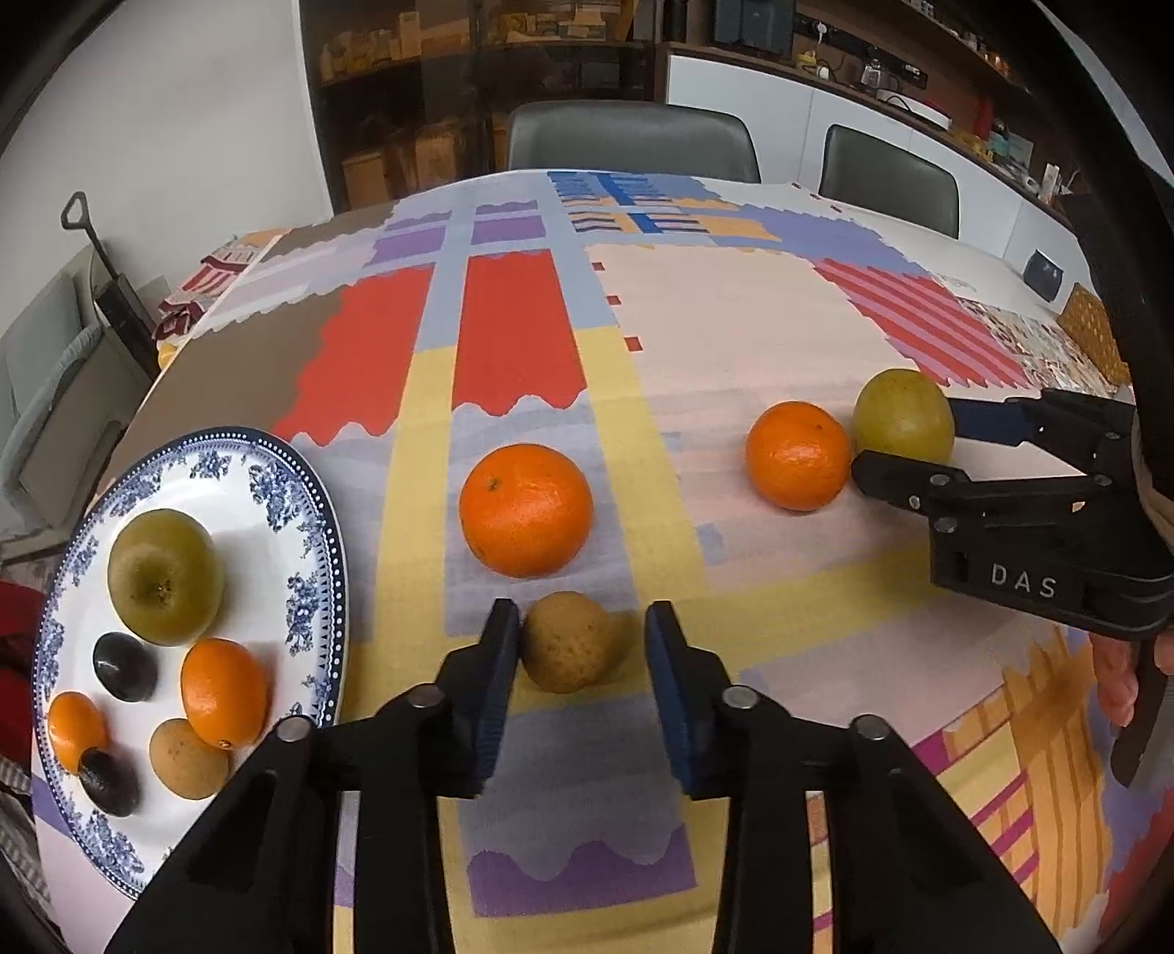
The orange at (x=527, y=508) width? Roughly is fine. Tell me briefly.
The orange at (x=527, y=508): about 39 mm.
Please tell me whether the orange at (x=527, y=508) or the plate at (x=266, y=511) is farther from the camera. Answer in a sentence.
It would be the plate.
